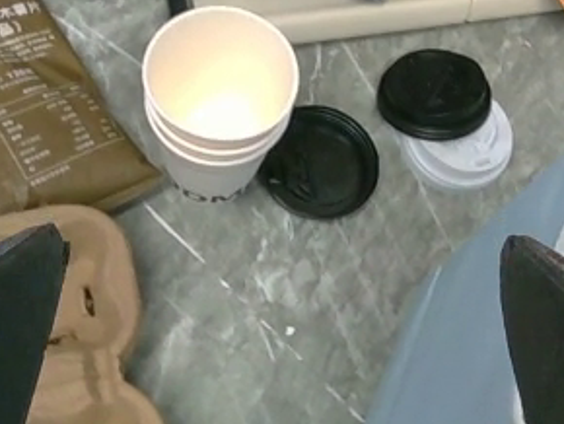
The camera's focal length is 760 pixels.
Input: the stacked white paper takeout cups, width
No need to be exact.
Output: ~8 cm
Input: depth check: the round black plastic lid vs the stacked white paper takeout cups, which is farther
Output: the round black plastic lid
